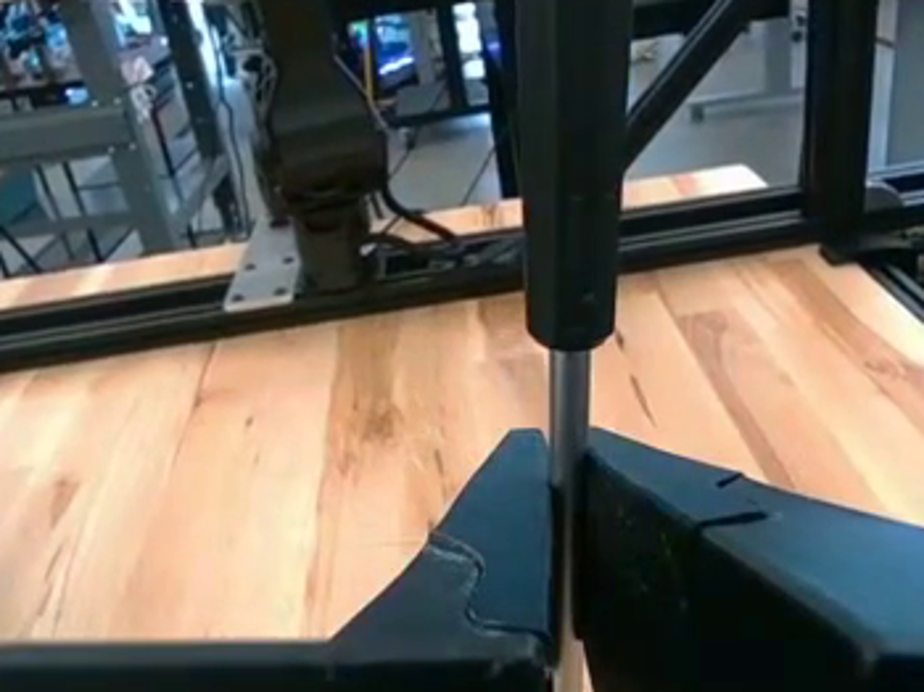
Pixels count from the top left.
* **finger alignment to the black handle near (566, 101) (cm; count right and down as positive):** (0, -5)
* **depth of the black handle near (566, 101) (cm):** 8
